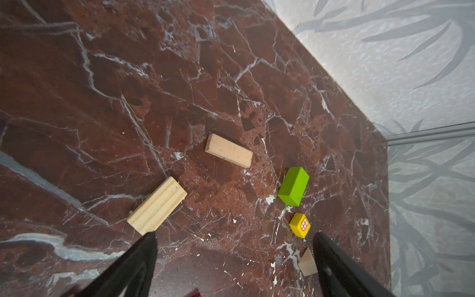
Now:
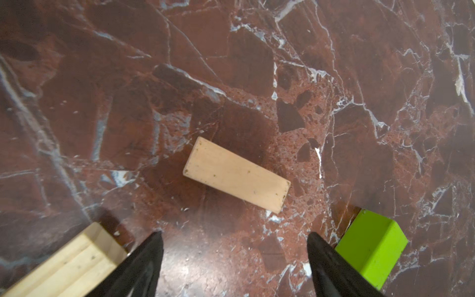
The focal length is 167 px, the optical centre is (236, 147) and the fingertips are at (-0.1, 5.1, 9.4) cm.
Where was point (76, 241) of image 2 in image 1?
[168, 180]
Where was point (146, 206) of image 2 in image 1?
[190, 168]
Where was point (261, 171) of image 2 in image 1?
[239, 147]
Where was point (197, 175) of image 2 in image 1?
[213, 149]
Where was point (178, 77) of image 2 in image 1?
[197, 108]
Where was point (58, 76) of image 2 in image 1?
[150, 111]
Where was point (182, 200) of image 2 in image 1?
[205, 165]
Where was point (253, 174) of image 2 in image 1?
[236, 149]
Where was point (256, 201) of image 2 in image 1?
[239, 161]
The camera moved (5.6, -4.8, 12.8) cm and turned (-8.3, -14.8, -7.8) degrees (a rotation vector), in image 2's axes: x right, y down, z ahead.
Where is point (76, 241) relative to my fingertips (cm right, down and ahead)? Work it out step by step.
Match in image 1: (168, 180)
Lens distortion: small
Corrected for the turn = (168, 180) rotated by (8.3, 14.8, 7.8) degrees = (213, 148)
Shift in x = 213 - 76 = 137 px
Pixels from centre = 213 - 236 = -23 px
Depth = (focal length * move right - pixels from centre * move ahead) / shift = (167 * 5.6 - (-23) * 12.8) / 137 = (935.2 - (-294.4)) / 137 = 1229.6 / 137 = 9.0 cm
Right of the camera ≈ -8.7 cm
Down from the camera ≈ 4.7 cm
Offset = (right, down, depth) - fingertips = (-8.7, 4.7, 9.0) - (-0.1, 5.1, 9.4) = (-8.6, -0.4, -0.4) cm
If I closed now, would that point be between the fingertips? no
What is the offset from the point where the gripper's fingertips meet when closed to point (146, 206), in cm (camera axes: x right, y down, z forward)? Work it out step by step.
Match in image 1: (190, 168)
Lens distortion: small
Corrected for the turn = (190, 168) rotated by (8.3, 14.8, 7.8) degrees = (234, 140)
Shift in x = 234 - 146 = 88 px
Pixels from centre = 234 - 236 = -2 px
Depth = (focal length * move right - pixels from centre * move ahead) / shift = (167 * 5.6 - (-2) * 12.8) / 88 = (935.2 - (-25.6)) / 88 = 960.8 / 88 = 10.9 cm
Right of the camera ≈ -5.9 cm
Down from the camera ≈ 3.6 cm
Offset = (right, down, depth) - fingertips = (-5.9, 3.6, 10.9) - (-0.1, 5.1, 9.4) = (-5.8, -1.5, 1.5) cm
If I closed now, would that point be between the fingertips? no
